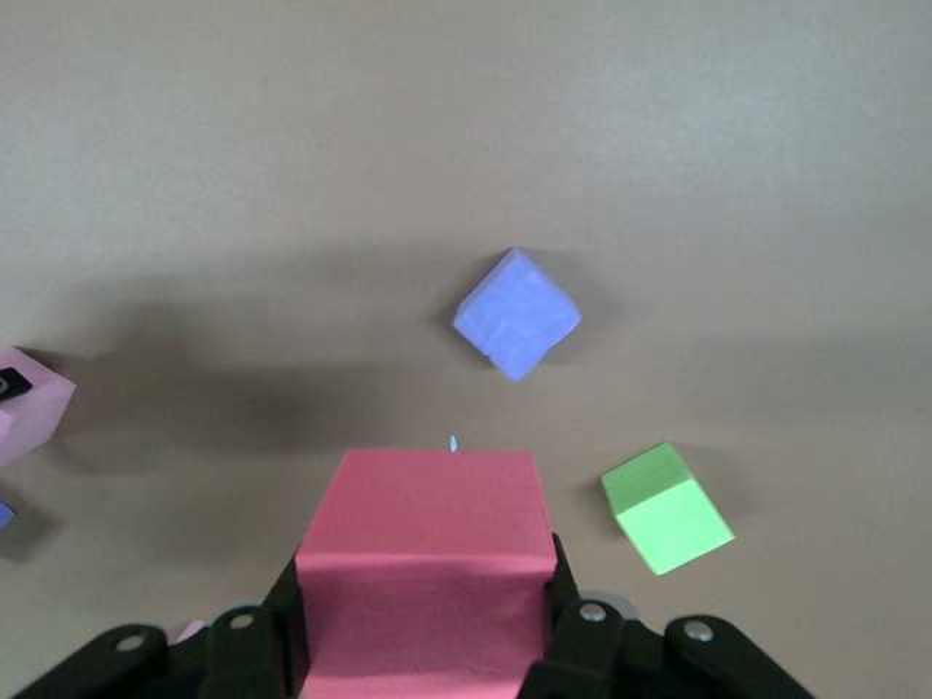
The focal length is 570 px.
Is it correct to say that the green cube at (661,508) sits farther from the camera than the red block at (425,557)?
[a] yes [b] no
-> [a] yes
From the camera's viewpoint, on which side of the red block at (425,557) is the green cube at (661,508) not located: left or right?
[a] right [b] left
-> [b] left
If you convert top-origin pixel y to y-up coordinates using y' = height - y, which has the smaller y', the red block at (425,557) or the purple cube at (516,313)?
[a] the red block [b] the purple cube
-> [a] the red block
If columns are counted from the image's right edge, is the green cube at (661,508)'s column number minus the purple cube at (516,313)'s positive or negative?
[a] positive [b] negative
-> [b] negative
